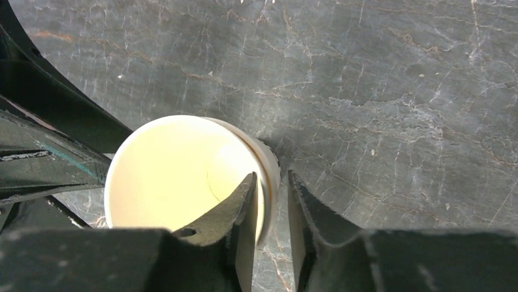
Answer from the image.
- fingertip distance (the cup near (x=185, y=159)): 7 cm.
